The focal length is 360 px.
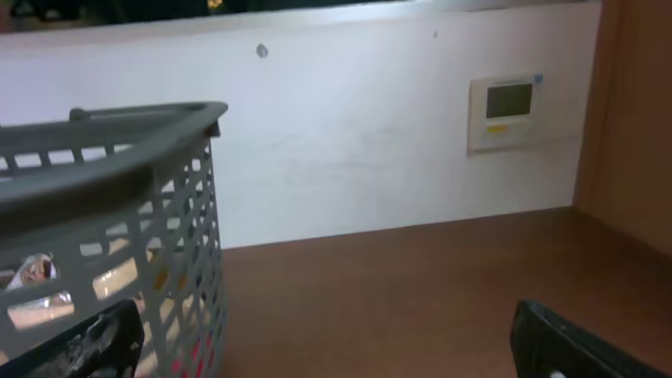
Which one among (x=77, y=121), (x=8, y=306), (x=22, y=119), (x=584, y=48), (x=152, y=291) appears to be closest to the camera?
(x=8, y=306)

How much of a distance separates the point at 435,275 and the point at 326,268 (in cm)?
16.8

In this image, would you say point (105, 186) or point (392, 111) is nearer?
point (105, 186)

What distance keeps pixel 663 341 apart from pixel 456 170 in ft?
1.189

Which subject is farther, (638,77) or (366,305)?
(638,77)

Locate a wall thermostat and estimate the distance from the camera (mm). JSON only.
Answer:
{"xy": [510, 110], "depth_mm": 625}

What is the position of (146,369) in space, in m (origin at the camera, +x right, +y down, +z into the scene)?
(-0.123, 0.117, 0.226)

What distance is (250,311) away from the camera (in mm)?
479

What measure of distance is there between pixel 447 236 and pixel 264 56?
43.7 cm

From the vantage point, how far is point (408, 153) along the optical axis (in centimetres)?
63.7

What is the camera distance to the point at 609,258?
1.778 feet

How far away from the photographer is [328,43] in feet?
1.831

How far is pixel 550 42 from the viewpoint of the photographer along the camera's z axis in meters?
0.598

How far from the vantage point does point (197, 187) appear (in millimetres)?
310

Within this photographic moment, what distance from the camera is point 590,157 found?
2.193 ft

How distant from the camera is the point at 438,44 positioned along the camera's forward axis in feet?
1.908

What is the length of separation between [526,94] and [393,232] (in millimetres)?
335

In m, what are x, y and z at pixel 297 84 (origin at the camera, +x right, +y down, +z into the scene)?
(-0.062, -0.169, 0.572)
